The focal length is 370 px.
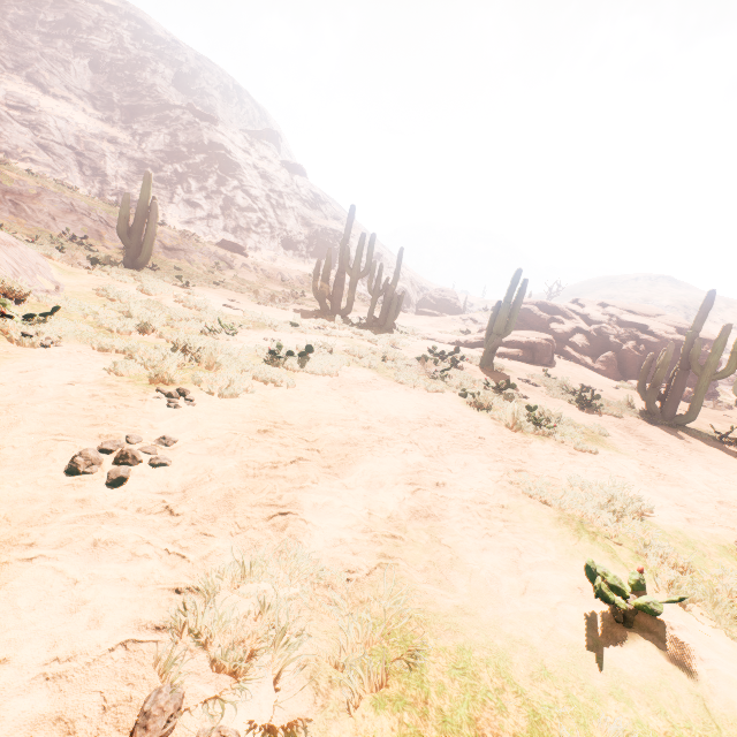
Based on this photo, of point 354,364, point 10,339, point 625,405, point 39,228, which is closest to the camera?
point 10,339

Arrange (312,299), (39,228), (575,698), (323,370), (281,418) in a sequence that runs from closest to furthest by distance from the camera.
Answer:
(575,698) → (281,418) → (323,370) → (39,228) → (312,299)

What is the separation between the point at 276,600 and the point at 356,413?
11.3 ft

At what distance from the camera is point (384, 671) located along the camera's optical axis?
1739mm

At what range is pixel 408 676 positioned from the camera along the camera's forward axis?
1739mm

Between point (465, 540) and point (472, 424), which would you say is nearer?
point (465, 540)

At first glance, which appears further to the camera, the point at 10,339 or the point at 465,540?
the point at 10,339

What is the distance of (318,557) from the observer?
93.4 inches

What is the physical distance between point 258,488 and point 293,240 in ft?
158

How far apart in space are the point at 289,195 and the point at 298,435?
55.8m

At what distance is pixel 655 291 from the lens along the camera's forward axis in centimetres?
7212

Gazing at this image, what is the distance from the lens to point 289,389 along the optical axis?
18.9 feet

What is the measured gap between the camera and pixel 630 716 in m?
1.78

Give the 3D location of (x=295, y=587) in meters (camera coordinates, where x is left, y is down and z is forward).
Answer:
(0.41, 1.23, 2.07)

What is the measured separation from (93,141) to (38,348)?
169 ft

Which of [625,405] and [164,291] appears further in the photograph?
[625,405]

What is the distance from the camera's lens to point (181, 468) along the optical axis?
300 cm

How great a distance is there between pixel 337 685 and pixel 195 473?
6.30 feet

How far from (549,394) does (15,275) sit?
1296 centimetres

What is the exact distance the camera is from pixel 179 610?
69.7 inches

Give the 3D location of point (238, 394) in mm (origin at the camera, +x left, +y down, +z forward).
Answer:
(1680, 336, 4777)

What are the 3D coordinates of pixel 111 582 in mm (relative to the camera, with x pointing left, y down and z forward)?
(1318, 1094, 1888)

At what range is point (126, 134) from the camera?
47.6m
